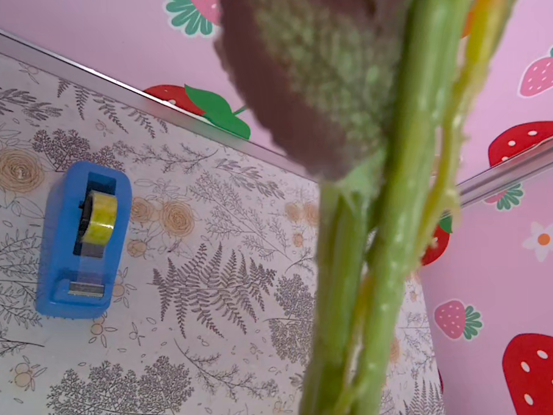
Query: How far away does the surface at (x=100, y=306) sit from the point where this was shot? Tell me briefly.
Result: From the lens, the surface at (x=100, y=306) is about 36 cm away.
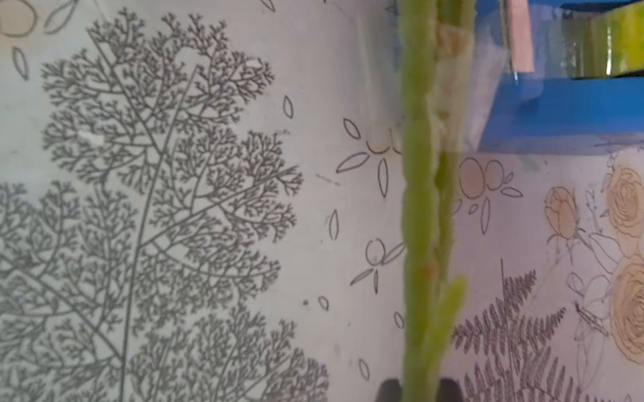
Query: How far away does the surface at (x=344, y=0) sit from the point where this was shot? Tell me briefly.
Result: From the lens, the surface at (x=344, y=0) is about 15 cm away.
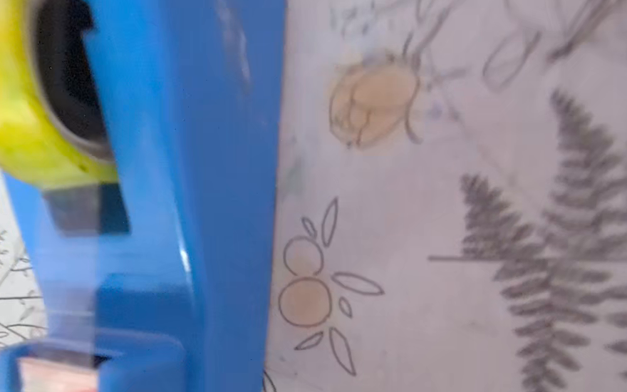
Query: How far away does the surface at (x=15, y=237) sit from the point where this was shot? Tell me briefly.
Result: From the lens, the surface at (x=15, y=237) is about 15 cm away.
